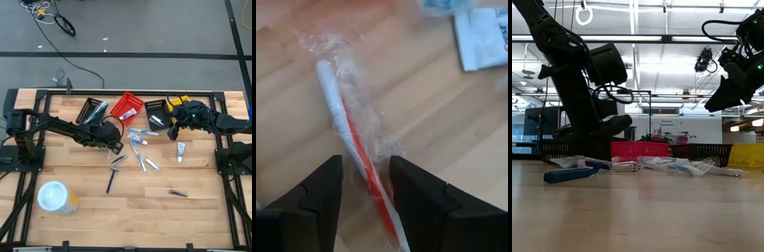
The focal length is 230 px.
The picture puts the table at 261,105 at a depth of 104 millimeters.
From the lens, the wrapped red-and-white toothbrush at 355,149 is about 106 millimeters away.
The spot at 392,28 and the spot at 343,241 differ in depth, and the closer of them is the spot at 343,241.
